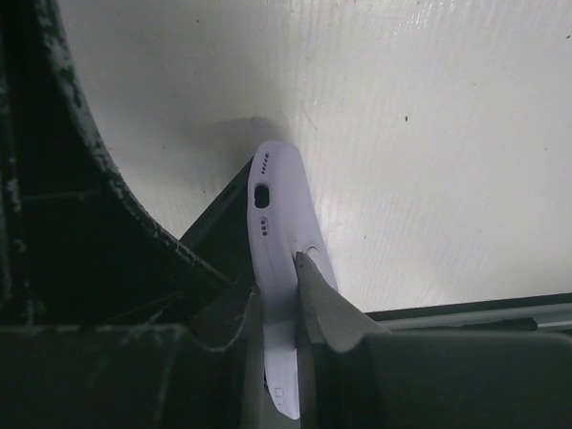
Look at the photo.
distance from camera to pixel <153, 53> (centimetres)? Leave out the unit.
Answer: 14.3
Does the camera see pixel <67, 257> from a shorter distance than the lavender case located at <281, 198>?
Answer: yes
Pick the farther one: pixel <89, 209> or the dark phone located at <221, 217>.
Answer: dark phone located at <221, 217>
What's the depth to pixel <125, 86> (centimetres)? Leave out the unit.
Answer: 14.9
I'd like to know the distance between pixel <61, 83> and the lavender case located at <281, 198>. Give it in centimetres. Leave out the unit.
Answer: 7.5
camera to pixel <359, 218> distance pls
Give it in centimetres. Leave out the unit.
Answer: 20.9
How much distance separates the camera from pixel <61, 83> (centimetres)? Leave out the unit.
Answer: 7.4
